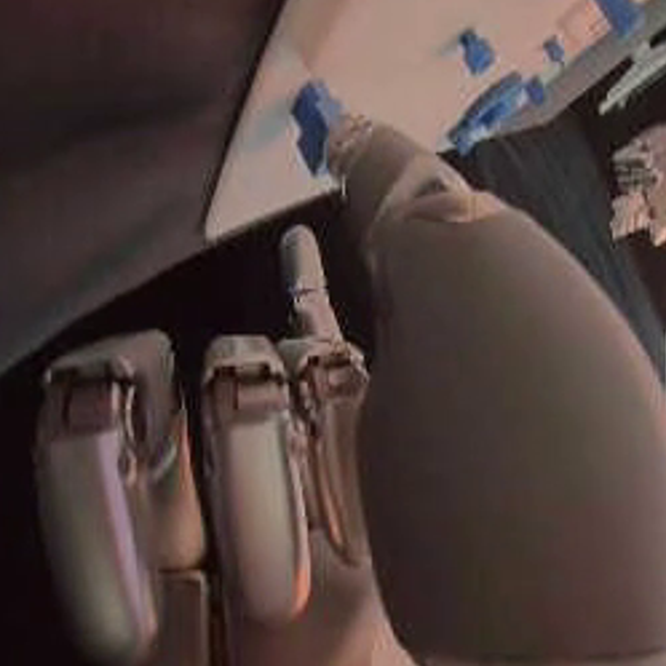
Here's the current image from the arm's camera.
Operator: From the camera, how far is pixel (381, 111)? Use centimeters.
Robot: 18.6cm
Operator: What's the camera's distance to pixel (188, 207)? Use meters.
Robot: 0.162m
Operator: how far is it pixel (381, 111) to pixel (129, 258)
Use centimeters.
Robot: 14.6cm
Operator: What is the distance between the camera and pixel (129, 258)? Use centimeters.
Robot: 16.3cm
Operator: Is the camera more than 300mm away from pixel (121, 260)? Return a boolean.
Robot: false
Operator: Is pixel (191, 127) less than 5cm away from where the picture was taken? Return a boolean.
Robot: false
